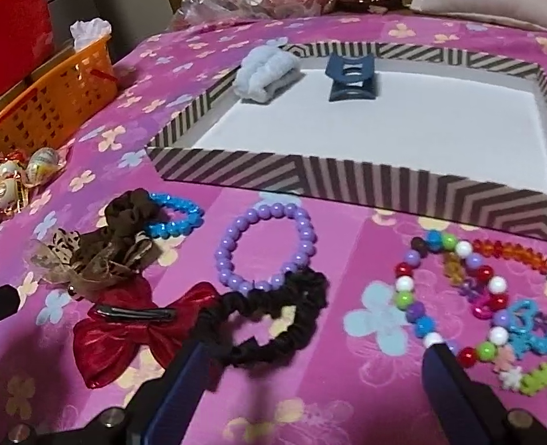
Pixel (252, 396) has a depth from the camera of 15 centimeters.
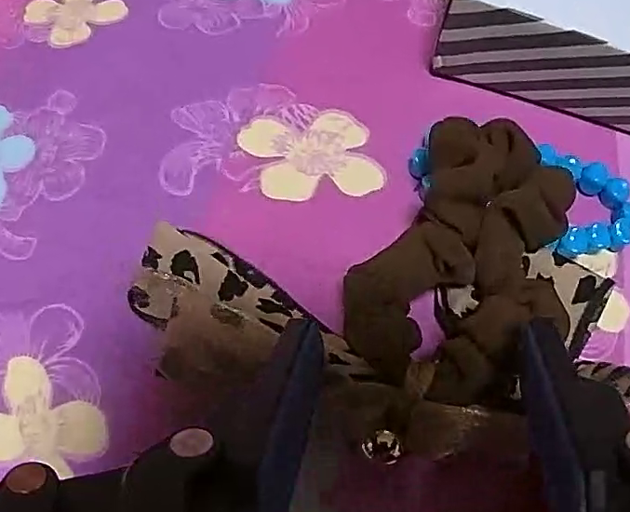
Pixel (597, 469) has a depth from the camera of 7 centimeters.
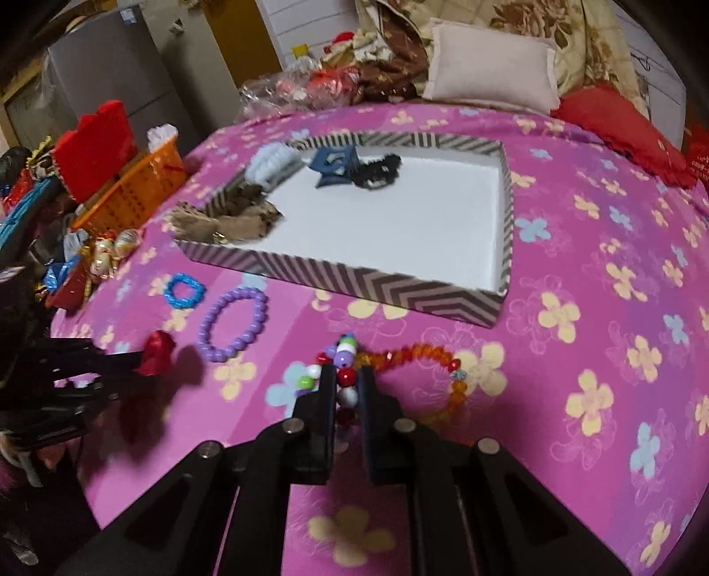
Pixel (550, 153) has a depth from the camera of 26 centimeters.
